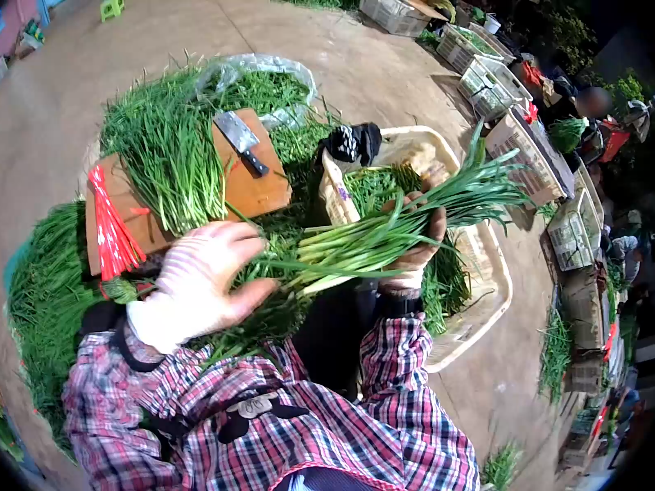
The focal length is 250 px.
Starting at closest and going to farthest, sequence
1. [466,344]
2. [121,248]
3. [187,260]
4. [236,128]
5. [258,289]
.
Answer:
[187,260]
[258,289]
[121,248]
[466,344]
[236,128]

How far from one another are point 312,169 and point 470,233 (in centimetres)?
59.9

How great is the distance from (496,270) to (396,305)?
584mm

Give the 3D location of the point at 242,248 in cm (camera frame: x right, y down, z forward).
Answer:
(-8.4, 0.3, 23.8)

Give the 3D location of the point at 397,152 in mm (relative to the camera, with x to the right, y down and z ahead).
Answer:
(247, -324, 816)

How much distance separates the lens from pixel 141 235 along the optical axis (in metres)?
0.49

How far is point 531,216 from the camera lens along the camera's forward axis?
128.3 cm

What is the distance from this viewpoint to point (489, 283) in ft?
2.37

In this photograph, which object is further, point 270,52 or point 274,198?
point 270,52

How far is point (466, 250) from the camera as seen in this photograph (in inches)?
32.13

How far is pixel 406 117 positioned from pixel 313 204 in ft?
2.72

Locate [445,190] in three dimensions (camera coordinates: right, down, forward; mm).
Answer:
(170, -76, 327)

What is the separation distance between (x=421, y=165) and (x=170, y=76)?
1.34 m

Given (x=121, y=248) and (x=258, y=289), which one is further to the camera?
(x=121, y=248)

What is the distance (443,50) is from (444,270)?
2139 millimetres

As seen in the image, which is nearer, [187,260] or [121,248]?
[187,260]

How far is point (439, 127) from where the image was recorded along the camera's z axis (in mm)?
1273

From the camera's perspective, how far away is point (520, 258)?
120.0 cm

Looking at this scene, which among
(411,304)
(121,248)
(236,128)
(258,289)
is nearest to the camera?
(258,289)

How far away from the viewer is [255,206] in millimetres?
603

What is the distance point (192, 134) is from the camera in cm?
54.9

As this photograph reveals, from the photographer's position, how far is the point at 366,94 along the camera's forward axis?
3.978 ft

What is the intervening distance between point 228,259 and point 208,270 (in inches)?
0.87
